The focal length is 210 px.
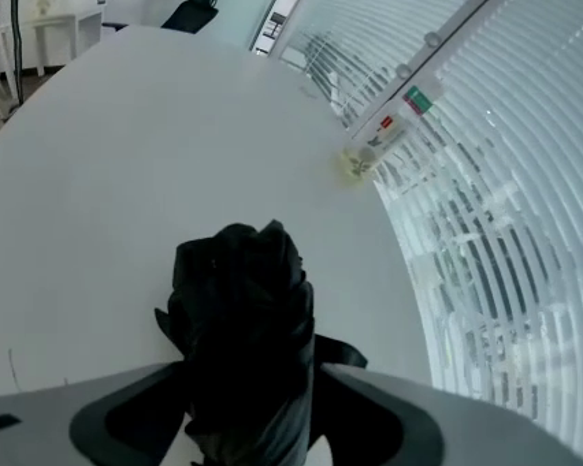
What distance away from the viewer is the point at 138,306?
14.2 centimetres

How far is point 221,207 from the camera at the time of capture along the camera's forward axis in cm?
24.1

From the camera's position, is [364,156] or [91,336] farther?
[364,156]

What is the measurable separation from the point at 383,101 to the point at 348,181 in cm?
20.3

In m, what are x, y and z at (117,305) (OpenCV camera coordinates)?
(-0.149, 0.058, 0.133)

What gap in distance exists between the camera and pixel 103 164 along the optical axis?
7.41 inches

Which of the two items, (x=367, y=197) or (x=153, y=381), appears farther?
(x=367, y=197)

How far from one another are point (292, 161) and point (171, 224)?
23.7cm

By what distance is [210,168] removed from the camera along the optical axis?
26.4 centimetres

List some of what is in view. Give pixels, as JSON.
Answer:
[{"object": "folded black umbrella", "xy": [245, 330]}, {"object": "small bottle", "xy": [368, 144]}]

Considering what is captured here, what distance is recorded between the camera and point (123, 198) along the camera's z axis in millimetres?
183

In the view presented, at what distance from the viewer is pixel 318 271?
275mm

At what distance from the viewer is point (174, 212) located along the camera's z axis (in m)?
0.207

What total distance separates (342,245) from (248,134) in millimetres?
245

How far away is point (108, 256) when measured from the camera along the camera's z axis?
0.148 meters

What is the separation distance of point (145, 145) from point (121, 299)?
0.681 ft

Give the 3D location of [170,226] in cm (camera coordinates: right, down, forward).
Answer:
(-12.6, -1.0, 19.6)

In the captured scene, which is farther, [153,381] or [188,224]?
[188,224]
